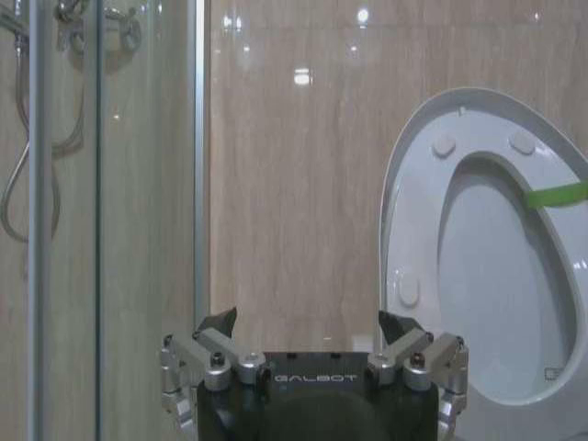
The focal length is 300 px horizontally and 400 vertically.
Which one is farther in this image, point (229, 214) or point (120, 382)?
point (229, 214)

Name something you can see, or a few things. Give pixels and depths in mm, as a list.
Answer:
- raised lid (496, 276): 503 mm

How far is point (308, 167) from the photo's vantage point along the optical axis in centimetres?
78.3

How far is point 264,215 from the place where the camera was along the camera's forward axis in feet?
2.59

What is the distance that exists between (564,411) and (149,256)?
0.70m

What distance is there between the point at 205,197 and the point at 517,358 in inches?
27.52

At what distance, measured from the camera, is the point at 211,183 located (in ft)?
2.62

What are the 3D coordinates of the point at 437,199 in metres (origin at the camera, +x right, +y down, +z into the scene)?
(0.230, -0.032, 0.484)

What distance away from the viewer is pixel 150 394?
1.959 feet

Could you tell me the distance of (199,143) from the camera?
76.2 centimetres

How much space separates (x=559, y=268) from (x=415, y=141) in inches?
10.54

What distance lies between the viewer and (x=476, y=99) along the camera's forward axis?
1.741 feet

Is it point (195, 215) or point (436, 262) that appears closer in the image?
point (436, 262)

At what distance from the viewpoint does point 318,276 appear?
2.553ft

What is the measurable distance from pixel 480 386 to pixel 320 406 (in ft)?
1.61

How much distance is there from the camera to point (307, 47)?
78.1cm

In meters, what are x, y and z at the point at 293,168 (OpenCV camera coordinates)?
(-0.006, -0.113, 0.786)

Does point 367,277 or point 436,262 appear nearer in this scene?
point 436,262
